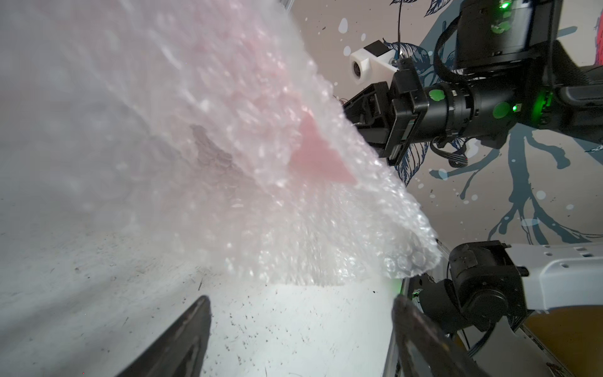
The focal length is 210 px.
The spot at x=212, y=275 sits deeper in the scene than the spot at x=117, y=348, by 7 cm.
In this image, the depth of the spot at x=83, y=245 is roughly 17 cm.
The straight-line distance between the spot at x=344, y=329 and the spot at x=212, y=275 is 17 cm.
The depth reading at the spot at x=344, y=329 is 26 cm.
